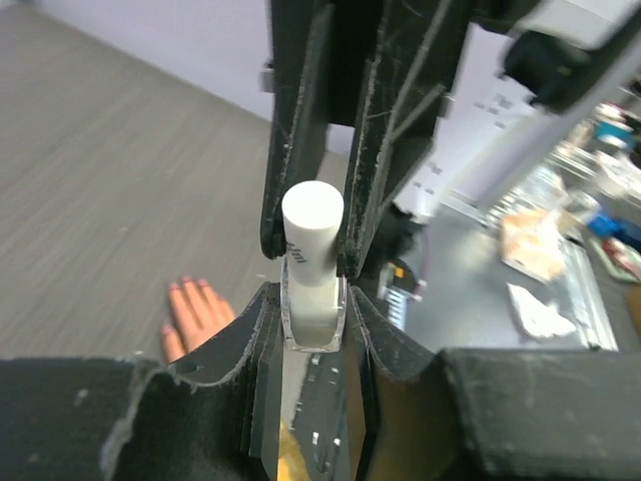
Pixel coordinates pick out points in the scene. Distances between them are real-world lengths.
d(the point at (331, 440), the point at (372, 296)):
220 mm.
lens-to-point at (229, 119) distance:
738 mm.
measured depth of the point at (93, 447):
31 mm.
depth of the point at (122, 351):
426 mm.
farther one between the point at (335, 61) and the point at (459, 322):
The point at (459, 322).
